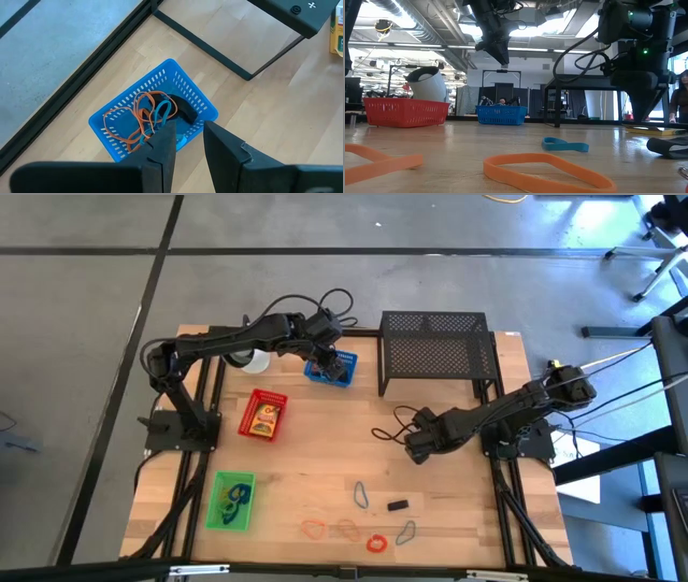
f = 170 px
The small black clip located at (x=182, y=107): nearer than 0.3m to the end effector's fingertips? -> yes
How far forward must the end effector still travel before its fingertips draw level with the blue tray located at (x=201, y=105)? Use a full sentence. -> Looking down the gripper's axis, the fingertips are behind the blue tray located at (x=201, y=105) by 0.151m.
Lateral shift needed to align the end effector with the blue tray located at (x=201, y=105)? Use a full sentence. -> For the fingers to line up with the blue tray located at (x=201, y=105), the hand should shift 0.032m to the right.
